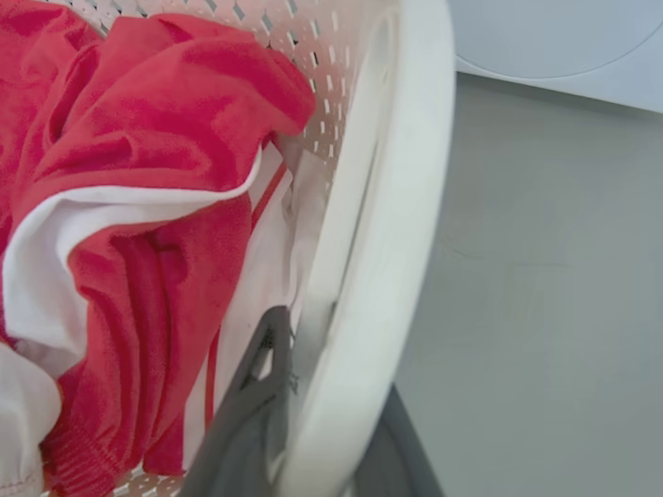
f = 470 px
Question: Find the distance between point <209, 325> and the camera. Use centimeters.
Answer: 14.8 centimeters.

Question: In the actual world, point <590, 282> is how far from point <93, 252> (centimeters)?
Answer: 21.1 centimeters.

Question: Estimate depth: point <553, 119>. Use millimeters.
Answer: 248 millimeters.

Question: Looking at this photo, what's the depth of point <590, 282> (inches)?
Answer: 8.8 inches.

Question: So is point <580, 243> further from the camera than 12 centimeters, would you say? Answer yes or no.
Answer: Yes.

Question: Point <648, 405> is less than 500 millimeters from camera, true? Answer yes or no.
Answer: Yes.

